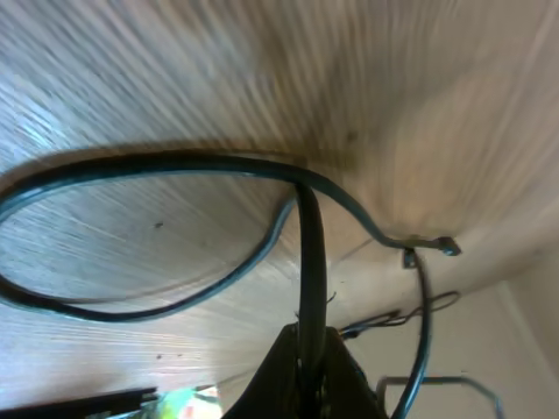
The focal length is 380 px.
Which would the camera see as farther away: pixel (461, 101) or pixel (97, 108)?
pixel (461, 101)
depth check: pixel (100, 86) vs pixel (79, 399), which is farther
pixel (79, 399)
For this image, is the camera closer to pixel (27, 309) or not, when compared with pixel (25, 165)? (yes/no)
no
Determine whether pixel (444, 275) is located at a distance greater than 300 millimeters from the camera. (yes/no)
yes
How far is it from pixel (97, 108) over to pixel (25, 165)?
27 millimeters
